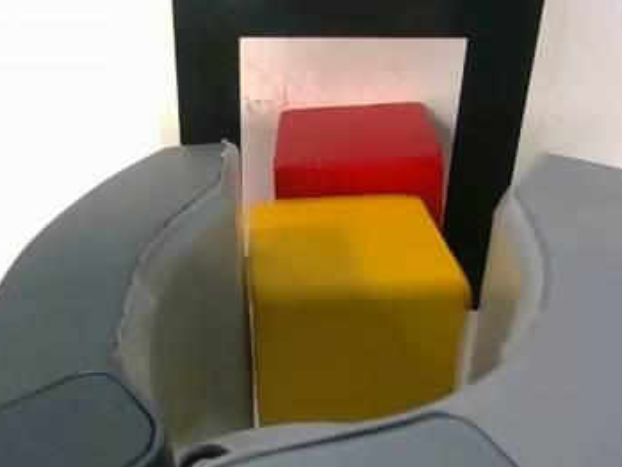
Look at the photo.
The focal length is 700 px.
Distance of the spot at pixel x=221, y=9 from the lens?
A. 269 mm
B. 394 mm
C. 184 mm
C
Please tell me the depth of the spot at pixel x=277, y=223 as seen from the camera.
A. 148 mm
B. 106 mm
A
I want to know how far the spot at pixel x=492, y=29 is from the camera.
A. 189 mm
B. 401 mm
A
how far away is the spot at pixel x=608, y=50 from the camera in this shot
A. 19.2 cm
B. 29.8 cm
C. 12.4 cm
A
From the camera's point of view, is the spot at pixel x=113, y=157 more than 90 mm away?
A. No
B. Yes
B
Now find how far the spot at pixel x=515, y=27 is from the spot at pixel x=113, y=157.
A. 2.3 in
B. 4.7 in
B
